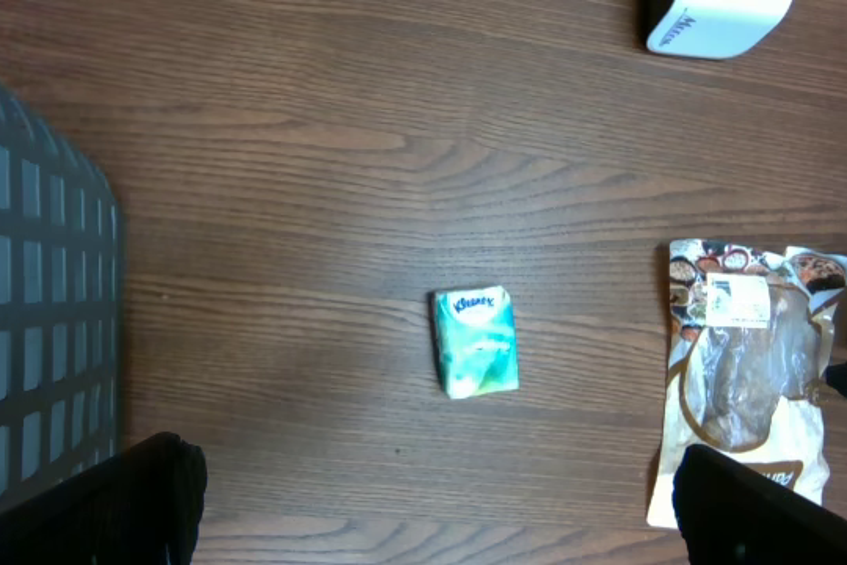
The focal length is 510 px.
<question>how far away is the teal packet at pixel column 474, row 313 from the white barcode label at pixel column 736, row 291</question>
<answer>around 22.3 cm</answer>
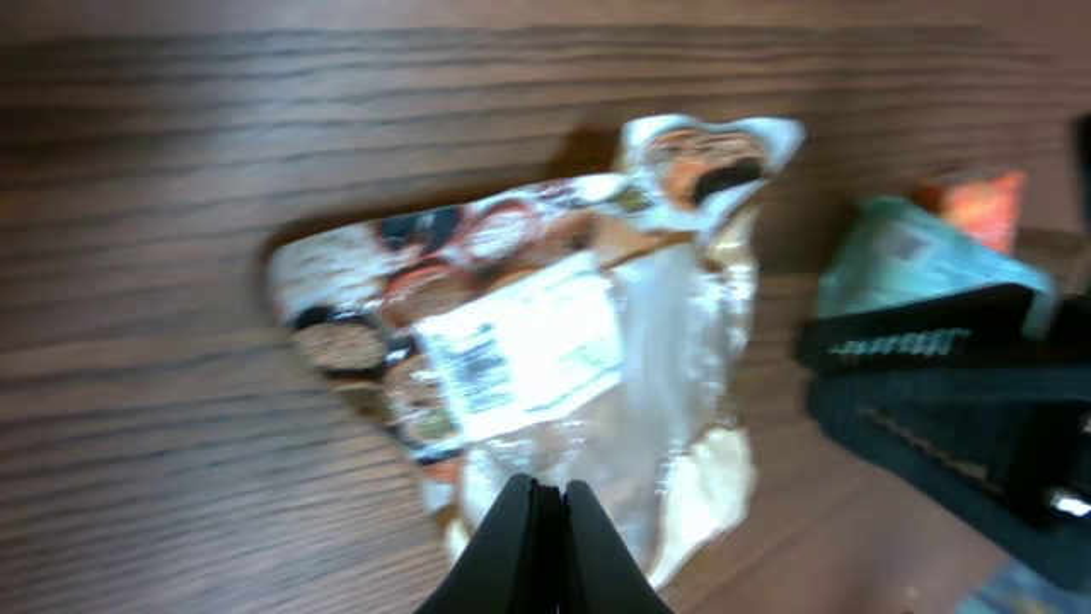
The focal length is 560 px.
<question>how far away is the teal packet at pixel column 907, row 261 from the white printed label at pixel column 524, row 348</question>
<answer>around 18.6 cm</answer>
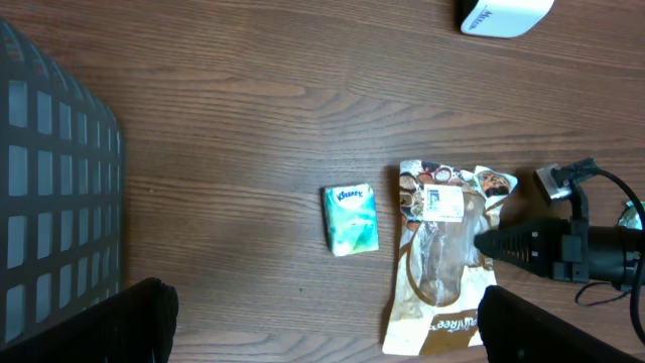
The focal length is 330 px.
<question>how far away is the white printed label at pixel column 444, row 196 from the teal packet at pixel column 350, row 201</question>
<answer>around 11.7 cm</answer>
